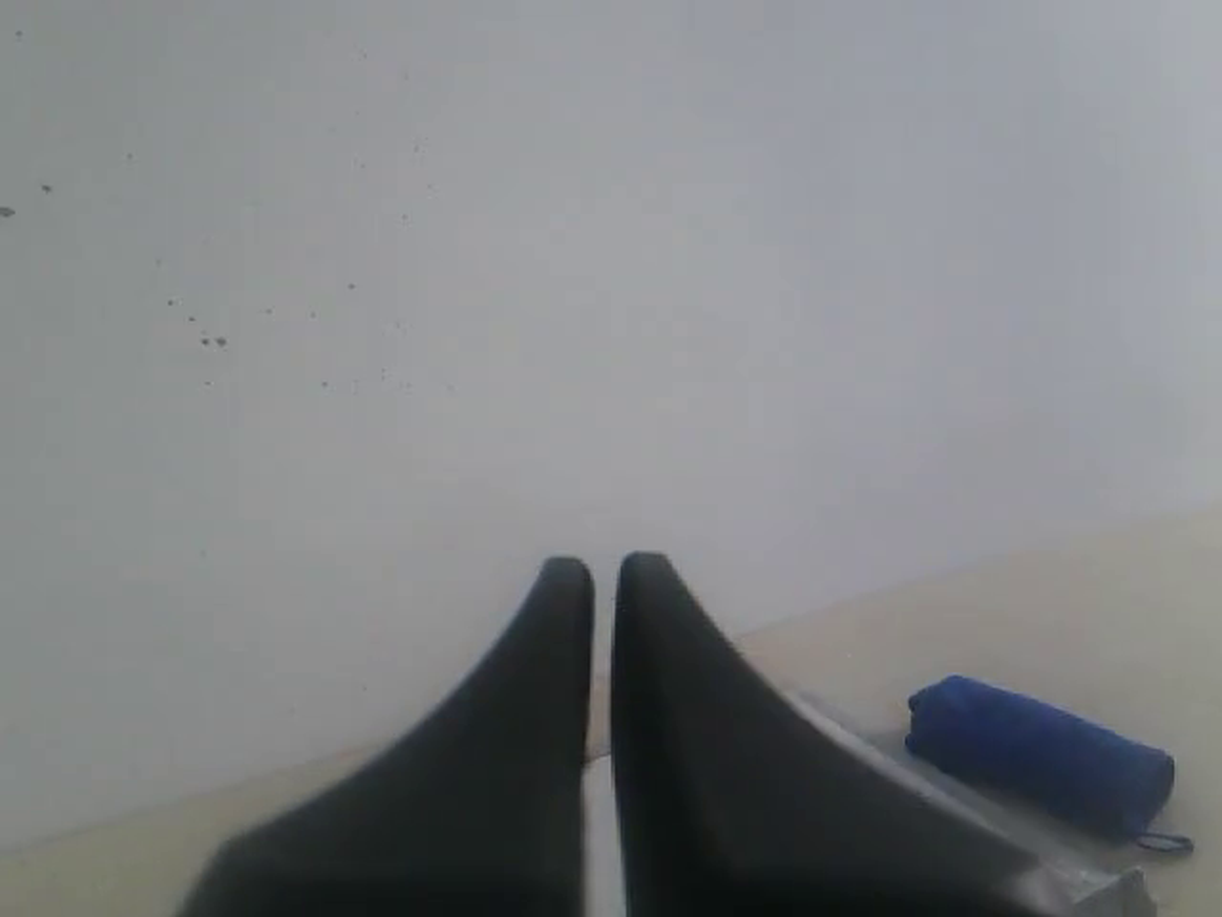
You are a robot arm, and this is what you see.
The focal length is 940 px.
Estimate the blue cloth at (995,736)'s real width, not how big it looks in the image. 59 mm
How far is the blue cloth at (995,736) from where the picture was taken? 608 mm
